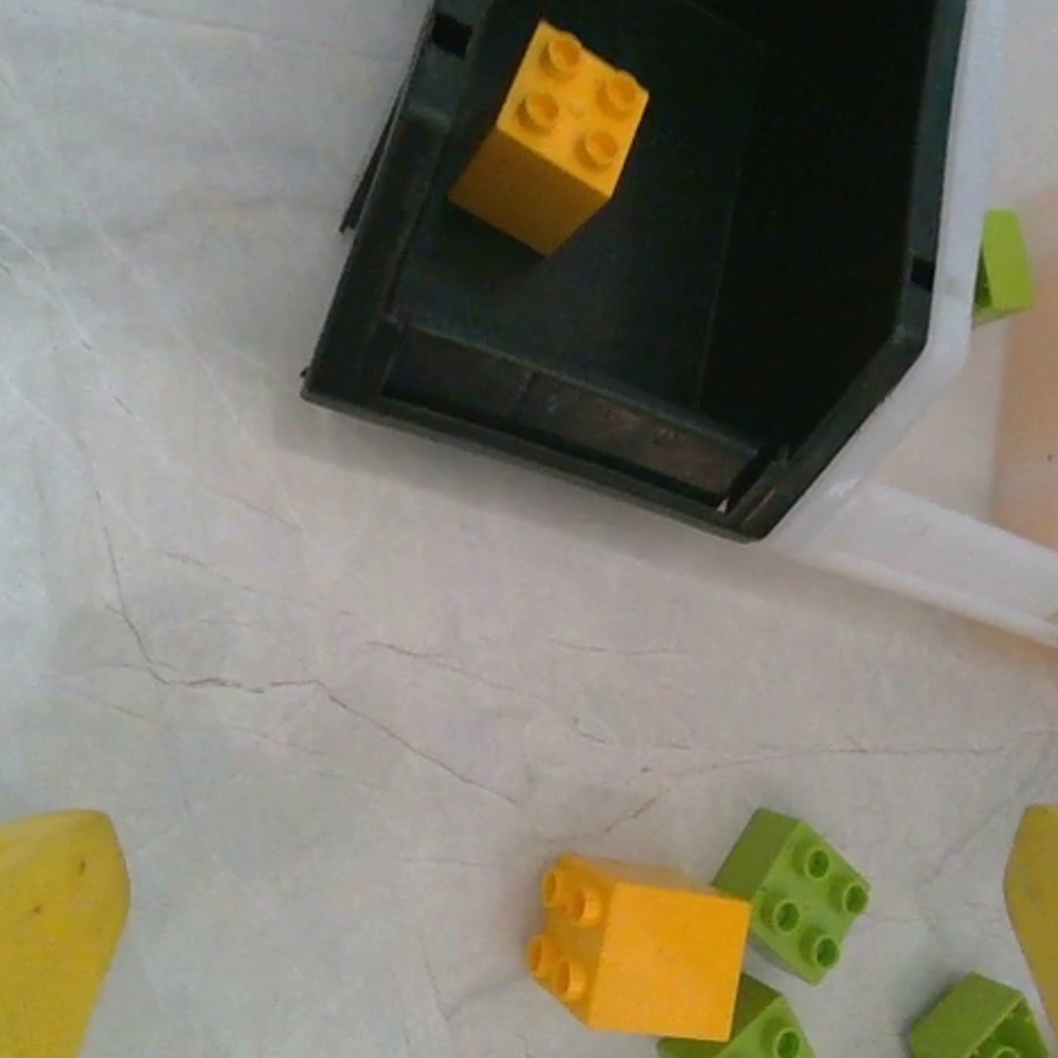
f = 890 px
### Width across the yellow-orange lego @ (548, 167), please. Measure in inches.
1.2 in

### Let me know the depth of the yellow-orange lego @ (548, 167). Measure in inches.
8.1 in

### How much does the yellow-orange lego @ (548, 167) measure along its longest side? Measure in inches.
1.9 in

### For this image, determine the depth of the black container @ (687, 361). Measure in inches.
10.2 in

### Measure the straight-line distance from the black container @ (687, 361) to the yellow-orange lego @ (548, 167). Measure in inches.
3.0 in

